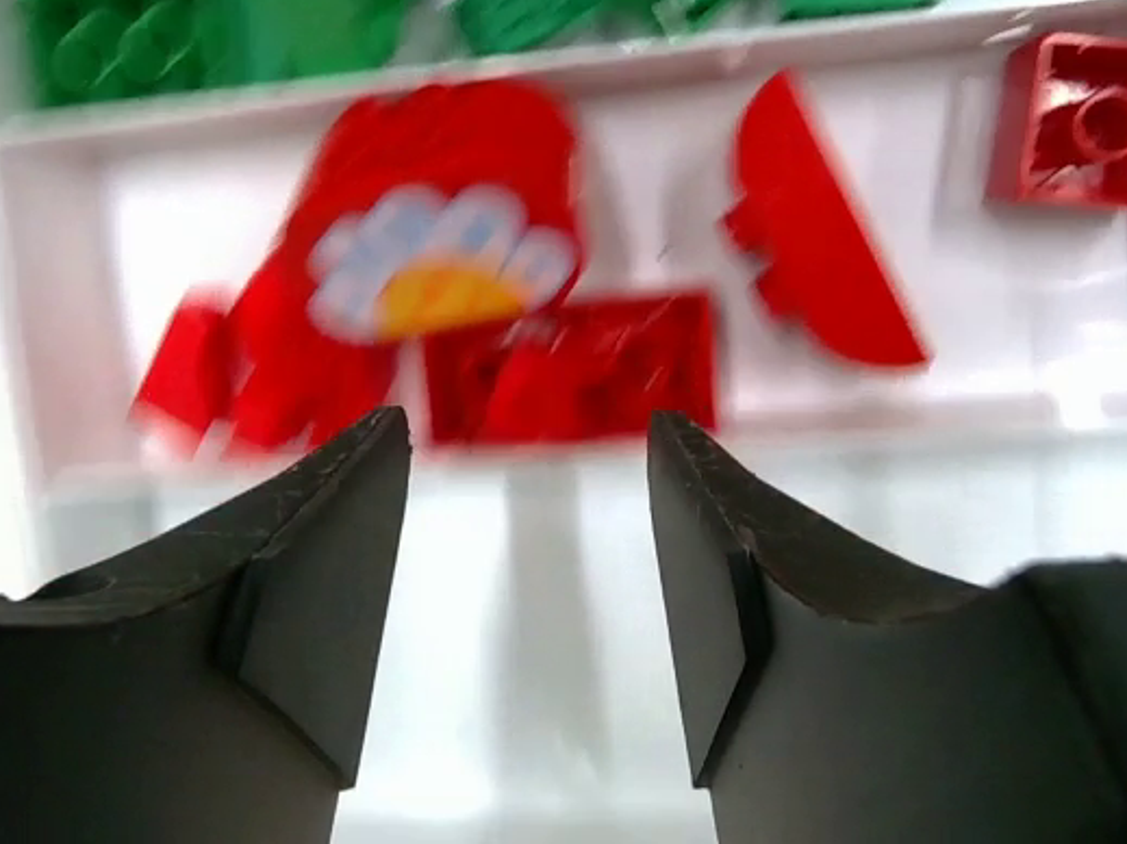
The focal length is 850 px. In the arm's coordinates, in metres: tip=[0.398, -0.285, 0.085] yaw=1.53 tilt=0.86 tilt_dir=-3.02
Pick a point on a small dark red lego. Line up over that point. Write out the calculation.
Small dark red lego: at (1099, 129)
Going straight down, the gripper lands at: (549, 407)
Offset right in the picture ≈ 0.108 m
Offset up in the picture ≈ 0.056 m
Picture right, in the arm's axes = (cos(yaw), sin(yaw)) = (cos(1.53), sin(1.53)) = (0.041, 0.999)
Picture up, in the arm's axes = (-sin(yaw), cos(yaw)) = (-0.999, 0.041)
Move = offset right × picture right + offset up × picture up = 0.108 × (0.041, 0.999) + 0.056 × (-0.999, 0.041) = (-0.052, 0.110) m
Target = tip + move = (0.398, -0.285) + (-0.052, 0.110) = (0.346, -0.175) m
Distance to move = √((-0.052)² + 0.110²) = 0.122 m
Lined up already (within 0.02 m)? 0.122 ≥ 0.02, so no
